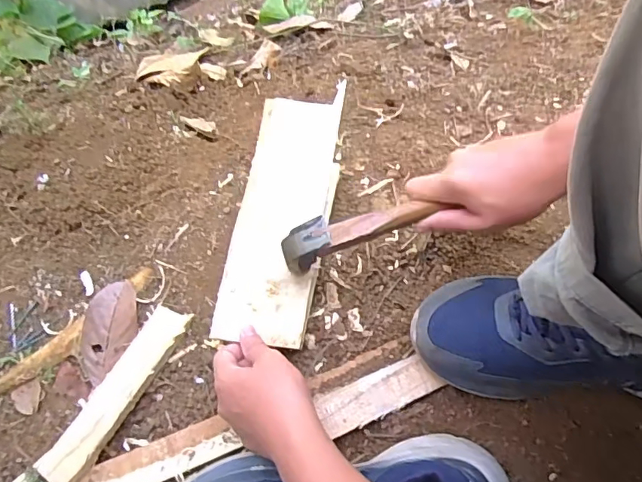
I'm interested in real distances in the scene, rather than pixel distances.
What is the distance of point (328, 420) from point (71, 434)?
0.807 ft

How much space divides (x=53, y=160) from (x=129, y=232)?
181mm

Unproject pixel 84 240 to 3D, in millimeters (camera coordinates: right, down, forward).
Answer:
(-273, 0, 577)

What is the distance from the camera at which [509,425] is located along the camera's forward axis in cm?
47.6

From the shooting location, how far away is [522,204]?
1.342ft

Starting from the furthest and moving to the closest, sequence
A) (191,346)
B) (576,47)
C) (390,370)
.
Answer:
1. (576,47)
2. (191,346)
3. (390,370)

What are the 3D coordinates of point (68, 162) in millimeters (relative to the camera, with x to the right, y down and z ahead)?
(-334, -104, 662)

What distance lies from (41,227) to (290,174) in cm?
30.4

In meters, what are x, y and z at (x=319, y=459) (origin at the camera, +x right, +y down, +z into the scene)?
(-0.001, 0.152, 0.348)

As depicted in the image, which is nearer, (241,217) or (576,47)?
(241,217)

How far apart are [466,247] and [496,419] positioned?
172mm

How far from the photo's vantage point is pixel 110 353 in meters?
0.521

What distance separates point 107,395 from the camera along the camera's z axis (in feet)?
1.602

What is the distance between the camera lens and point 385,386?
47.0 centimetres

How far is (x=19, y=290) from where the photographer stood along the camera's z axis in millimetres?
551

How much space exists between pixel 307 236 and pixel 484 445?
0.863 ft

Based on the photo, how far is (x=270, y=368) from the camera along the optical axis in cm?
42.2

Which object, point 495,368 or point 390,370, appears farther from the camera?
point 390,370

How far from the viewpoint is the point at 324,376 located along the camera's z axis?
1.646 feet

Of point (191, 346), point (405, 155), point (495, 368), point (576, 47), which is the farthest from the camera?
point (576, 47)

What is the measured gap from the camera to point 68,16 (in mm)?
1441

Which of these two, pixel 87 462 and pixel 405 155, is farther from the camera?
pixel 405 155

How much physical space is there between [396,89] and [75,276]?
476 mm
